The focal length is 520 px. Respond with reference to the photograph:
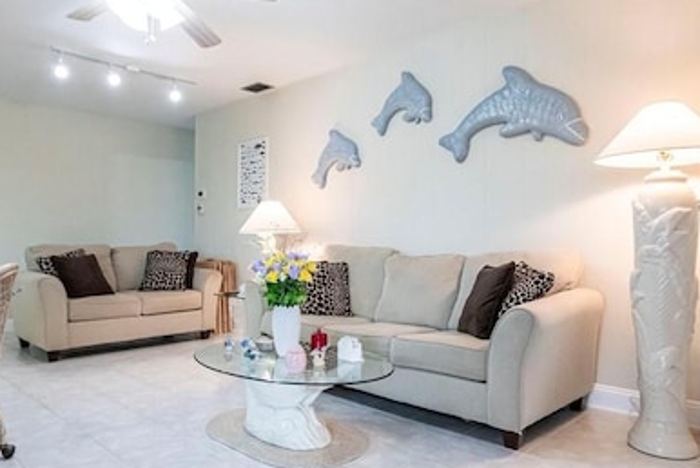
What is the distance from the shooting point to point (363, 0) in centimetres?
321

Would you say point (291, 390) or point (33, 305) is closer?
point (291, 390)

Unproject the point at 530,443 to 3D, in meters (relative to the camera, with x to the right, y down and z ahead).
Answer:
(0.87, 1.01, 2.51)

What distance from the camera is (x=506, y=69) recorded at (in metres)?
3.33

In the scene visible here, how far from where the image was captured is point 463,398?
8.36 feet

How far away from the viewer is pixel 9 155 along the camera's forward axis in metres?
5.26

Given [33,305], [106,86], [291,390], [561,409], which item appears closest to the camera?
[291,390]

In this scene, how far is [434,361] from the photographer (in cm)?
265

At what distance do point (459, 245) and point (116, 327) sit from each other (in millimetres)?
2873

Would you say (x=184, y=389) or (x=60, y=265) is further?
(x=60, y=265)

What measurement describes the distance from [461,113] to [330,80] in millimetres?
1406

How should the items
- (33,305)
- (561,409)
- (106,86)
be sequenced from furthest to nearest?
(106,86)
(33,305)
(561,409)

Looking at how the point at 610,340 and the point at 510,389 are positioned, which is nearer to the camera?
the point at 510,389

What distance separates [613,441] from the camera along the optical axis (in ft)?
8.32

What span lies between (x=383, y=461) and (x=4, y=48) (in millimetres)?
3982

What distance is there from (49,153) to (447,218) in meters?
4.39

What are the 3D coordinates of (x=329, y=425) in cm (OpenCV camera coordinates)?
(-11, 101, 271)

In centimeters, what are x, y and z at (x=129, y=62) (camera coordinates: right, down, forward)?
(-182, -141, 428)

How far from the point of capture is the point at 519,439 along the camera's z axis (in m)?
2.41

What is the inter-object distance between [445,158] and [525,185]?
0.63 meters

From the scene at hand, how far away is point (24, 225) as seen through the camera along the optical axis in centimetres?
535

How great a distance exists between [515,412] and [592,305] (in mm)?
837

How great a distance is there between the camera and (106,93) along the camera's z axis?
5125 millimetres
